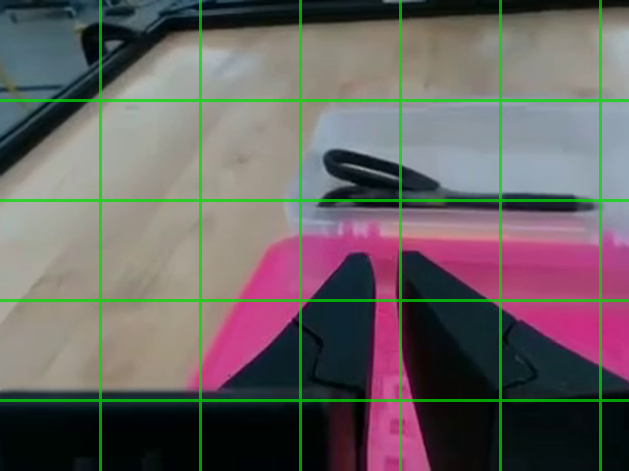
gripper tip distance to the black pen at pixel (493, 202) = 221 mm.
